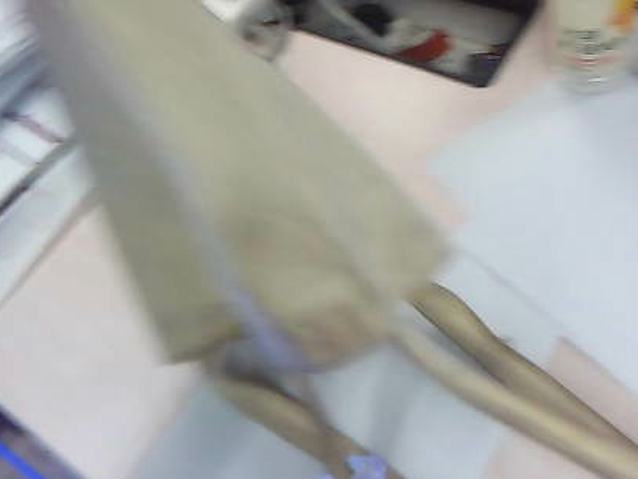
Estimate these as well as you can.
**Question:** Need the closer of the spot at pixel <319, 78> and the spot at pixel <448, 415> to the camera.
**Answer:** The spot at pixel <448, 415>, I think.

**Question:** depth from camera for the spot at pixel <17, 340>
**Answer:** Maybe 62.8 centimetres.

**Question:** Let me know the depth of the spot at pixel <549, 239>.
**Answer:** 53.8 centimetres, roughly.

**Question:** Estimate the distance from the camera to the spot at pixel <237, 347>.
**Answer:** It's about 55.9 centimetres away.

